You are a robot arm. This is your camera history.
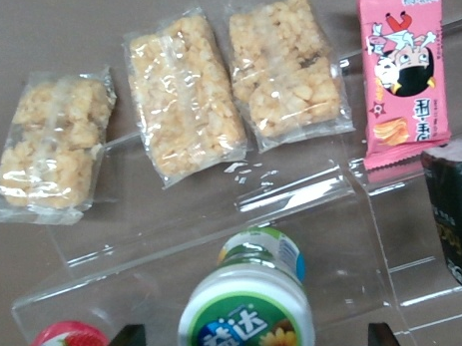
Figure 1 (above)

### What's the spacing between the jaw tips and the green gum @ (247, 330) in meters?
0.006 metres

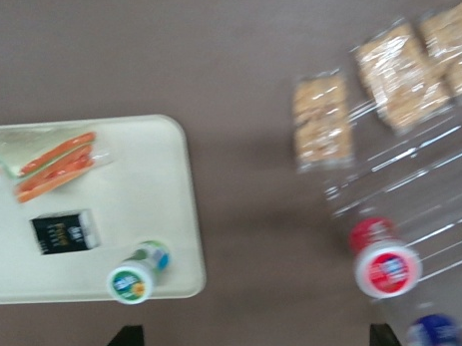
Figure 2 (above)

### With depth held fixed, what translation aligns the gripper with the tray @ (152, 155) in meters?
left by 0.168 metres and up by 0.062 metres

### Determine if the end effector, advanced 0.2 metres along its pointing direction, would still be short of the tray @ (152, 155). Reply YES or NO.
YES

